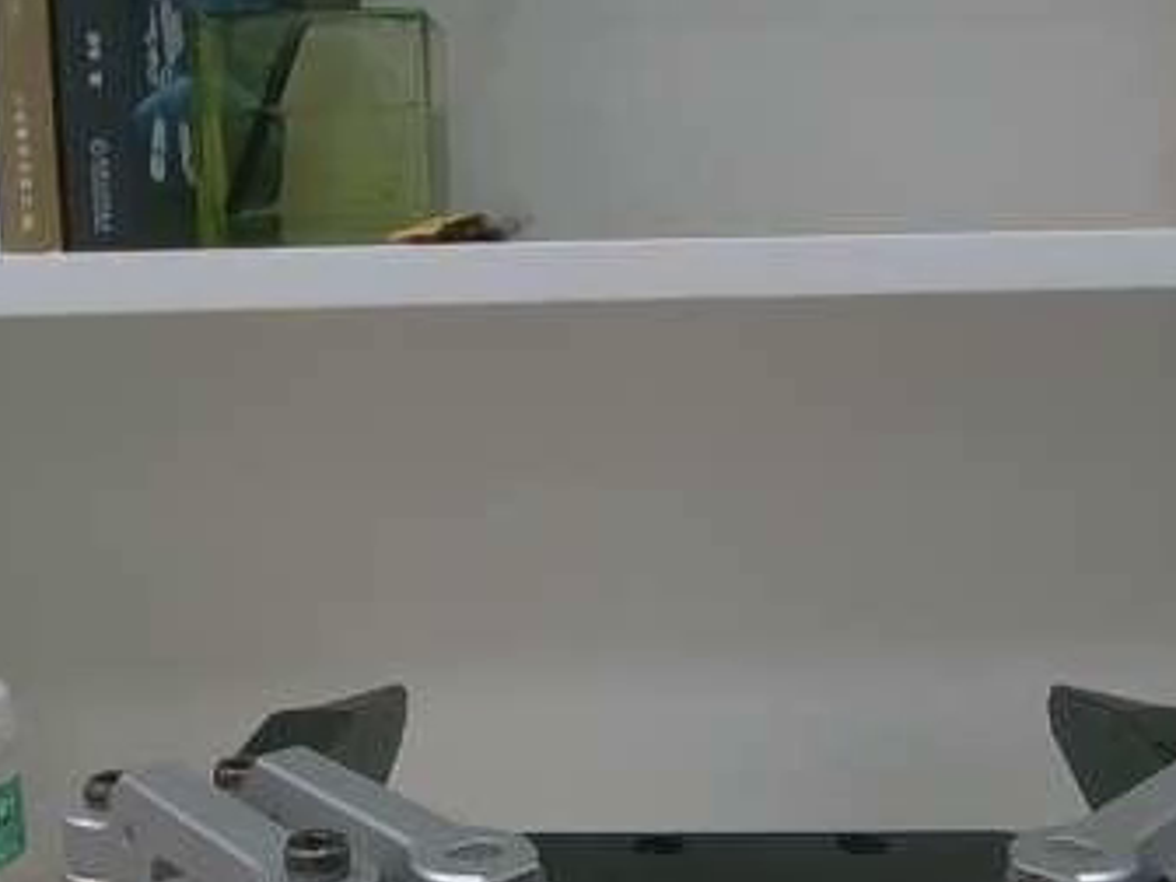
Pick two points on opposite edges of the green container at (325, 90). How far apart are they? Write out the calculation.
True size: about 9.0 cm
Edge pixels: (198, 94), (439, 88)
Apparent size = sqrt((439 - 198)^2 + (94 - 88)^2) = 241 px
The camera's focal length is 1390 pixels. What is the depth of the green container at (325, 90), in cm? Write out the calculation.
Depth = focal length * true size / apparent size = 1390 * 9.0 / 241 = 51.9 cm
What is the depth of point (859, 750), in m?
0.69
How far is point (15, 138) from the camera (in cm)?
45.1
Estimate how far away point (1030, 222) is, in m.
0.67
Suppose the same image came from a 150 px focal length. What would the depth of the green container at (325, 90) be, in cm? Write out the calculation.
Depth = focal length * true size / apparent size = 150 * 9.0 / 241 = 5.6 cm
